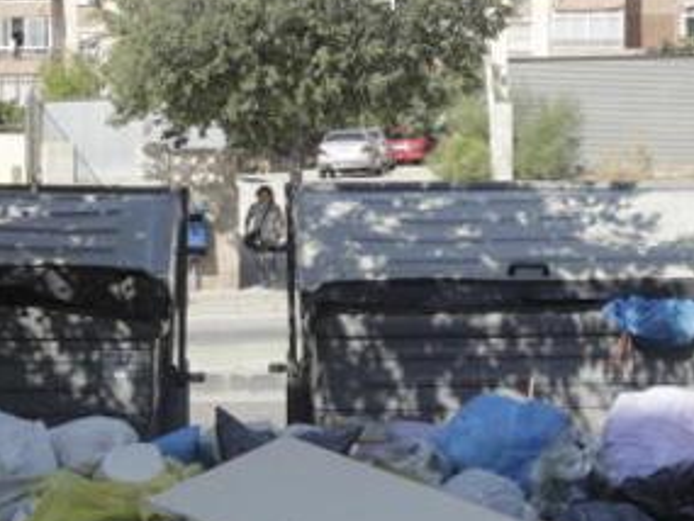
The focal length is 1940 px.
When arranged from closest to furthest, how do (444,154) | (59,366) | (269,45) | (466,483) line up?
1. (466,483)
2. (59,366)
3. (269,45)
4. (444,154)

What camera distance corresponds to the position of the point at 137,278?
687 cm

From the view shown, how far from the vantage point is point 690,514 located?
5.18m

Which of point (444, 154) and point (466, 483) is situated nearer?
point (466, 483)

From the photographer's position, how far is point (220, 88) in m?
34.1

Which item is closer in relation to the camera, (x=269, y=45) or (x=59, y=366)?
(x=59, y=366)

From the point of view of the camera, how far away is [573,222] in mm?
7475

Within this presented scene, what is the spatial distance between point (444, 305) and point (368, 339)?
300 millimetres

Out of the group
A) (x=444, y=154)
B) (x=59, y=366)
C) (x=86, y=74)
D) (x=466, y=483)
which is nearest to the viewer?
(x=466, y=483)

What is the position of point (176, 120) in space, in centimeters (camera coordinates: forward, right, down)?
(3512, -306, -251)

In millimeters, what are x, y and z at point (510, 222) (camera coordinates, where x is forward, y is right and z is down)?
(7501, 630, -144)

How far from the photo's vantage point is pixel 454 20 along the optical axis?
3461 cm

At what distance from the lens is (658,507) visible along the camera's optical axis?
534 cm

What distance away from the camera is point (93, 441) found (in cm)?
608

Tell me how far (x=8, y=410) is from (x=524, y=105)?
1358 inches

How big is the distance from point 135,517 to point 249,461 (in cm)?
36

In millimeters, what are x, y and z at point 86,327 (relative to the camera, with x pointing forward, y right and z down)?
(6870, -922, 238)

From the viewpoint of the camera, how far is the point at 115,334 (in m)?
6.87

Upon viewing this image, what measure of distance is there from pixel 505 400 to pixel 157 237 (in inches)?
69.0

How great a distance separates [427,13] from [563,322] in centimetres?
2741

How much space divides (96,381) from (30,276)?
0.44 metres

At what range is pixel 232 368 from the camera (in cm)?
1508

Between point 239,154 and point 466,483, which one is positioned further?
point 239,154
